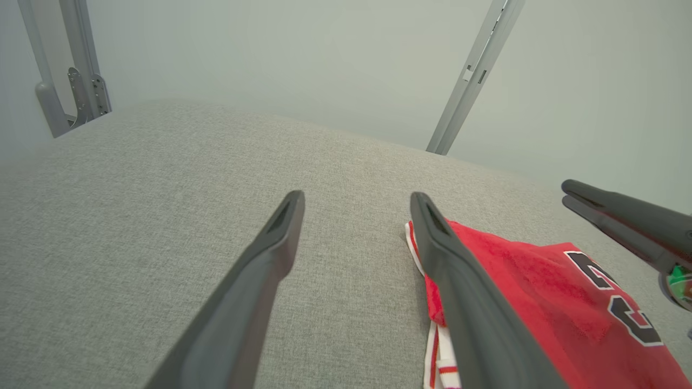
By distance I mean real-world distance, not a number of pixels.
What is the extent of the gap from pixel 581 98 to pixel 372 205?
78.6cm

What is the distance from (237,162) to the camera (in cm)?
30.8

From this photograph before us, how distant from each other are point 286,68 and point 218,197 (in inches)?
21.22

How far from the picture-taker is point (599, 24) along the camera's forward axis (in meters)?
0.601

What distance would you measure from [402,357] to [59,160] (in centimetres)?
37.6

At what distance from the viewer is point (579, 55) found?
0.643m

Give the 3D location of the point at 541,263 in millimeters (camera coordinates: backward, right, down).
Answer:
(-226, 172, 69)

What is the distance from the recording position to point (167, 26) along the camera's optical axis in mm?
636

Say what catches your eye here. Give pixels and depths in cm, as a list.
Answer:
- garment (546, 292): 21.3 cm

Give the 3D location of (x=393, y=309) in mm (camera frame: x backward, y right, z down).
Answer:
(-209, 37, 99)

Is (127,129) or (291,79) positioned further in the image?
(291,79)

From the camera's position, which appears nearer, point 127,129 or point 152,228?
point 152,228

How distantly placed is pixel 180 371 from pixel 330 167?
0.302 m

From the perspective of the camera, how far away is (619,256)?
342mm

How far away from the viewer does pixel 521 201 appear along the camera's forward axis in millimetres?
398

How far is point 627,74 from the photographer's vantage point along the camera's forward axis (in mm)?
659

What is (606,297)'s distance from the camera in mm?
216

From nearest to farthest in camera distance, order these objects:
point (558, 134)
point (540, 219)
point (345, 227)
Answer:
1. point (345, 227)
2. point (540, 219)
3. point (558, 134)
